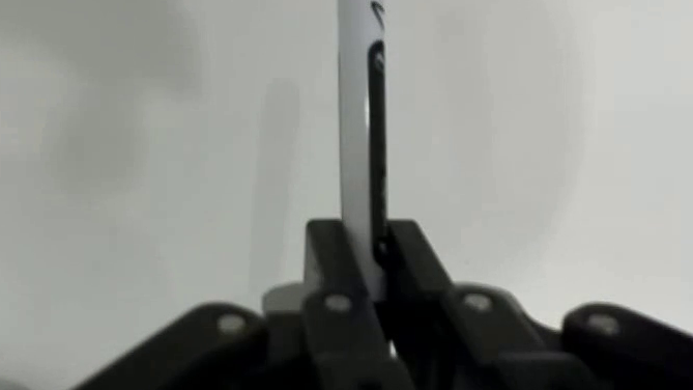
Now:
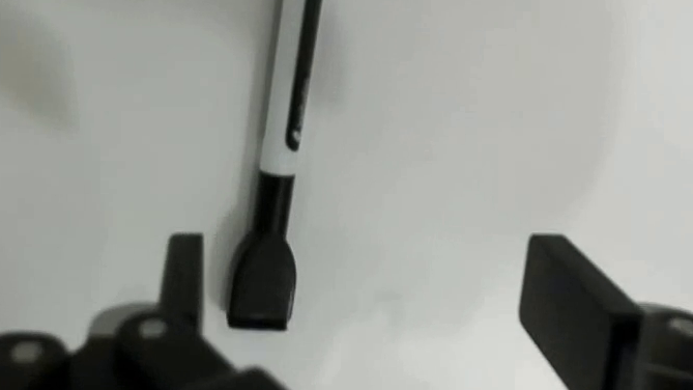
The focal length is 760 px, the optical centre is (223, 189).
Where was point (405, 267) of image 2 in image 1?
hidden
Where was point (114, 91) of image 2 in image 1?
[187, 234]
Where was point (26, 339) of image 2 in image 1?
on the gripper
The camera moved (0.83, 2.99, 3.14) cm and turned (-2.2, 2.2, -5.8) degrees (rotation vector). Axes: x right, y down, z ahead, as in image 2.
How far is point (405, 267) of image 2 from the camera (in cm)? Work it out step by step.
Match in image 1: hidden, so can't triangulate
Depth ≈ 23.5 cm
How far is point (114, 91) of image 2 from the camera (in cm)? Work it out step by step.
Match in image 1: (187, 234)
Lens distortion: small
With the camera's turn undone = (187, 234) rotated by (2.2, -2.2, 5.8) degrees = (155, 200)
Shift in y = 200 − 91 = 109 px
Pixels from centre = 200 − 189 = 11 px
Depth = (focal length × move down − pixels from centre × move ahead) ÷ shift = (760 × 2.99 − 11 × 3.14) ÷ 109 = (2272.4 − 34.54) ÷ 109 = 2237.86 ÷ 109 = 20.5 cm
